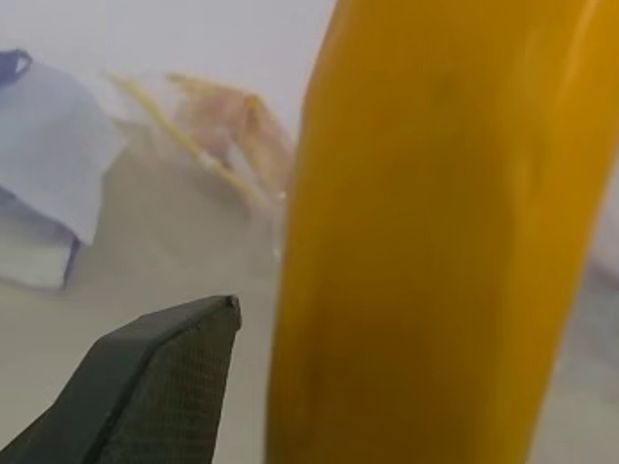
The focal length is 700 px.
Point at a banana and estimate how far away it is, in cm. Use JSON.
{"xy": [464, 264], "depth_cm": 6.6}
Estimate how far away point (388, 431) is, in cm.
7.4
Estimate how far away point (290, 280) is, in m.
0.08
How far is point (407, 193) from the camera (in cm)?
6.8
